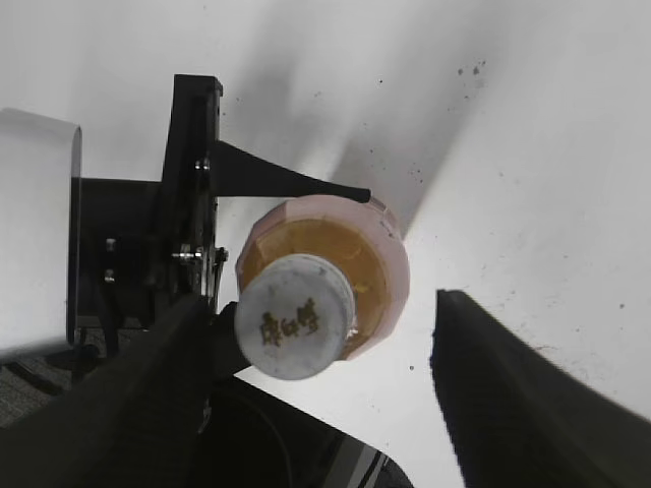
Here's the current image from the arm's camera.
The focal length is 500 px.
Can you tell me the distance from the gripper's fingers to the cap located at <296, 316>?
roughly 0.3in
